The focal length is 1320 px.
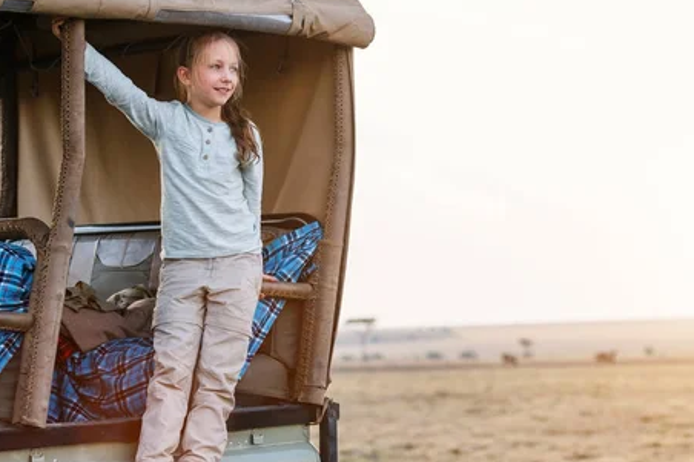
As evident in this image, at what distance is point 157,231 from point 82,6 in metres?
1.74

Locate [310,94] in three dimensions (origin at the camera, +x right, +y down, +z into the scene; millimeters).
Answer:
(-141, -534, 5180)

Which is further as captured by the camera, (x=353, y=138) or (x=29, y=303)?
(x=353, y=138)

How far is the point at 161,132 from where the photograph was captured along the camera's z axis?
4495 mm

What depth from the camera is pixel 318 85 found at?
5.13m

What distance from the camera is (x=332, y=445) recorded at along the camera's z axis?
4.84m

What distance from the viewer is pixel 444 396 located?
33.3 m

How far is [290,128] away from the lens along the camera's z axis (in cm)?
531

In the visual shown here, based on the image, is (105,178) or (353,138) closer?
(353,138)

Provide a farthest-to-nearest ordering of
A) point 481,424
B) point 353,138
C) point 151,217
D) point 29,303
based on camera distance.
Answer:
point 481,424 > point 151,217 > point 353,138 > point 29,303

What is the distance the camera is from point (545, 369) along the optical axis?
54.5m

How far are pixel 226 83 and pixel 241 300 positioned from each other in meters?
0.74

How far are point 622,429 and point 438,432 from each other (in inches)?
117

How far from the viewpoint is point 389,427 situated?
74.4ft

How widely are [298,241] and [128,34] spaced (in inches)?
55.8

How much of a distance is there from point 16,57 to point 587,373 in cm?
4151

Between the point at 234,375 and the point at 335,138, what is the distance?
1.07m

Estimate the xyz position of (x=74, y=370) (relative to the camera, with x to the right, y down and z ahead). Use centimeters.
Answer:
(-94, 48, 458)

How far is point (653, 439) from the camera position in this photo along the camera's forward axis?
63.2 ft

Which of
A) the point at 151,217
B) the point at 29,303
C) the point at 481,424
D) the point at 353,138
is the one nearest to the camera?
the point at 29,303

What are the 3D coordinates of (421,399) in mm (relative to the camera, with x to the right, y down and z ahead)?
(1810, 4107, 32107)

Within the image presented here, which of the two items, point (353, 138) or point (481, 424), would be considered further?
point (481, 424)

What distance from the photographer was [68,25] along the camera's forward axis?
4.31 m
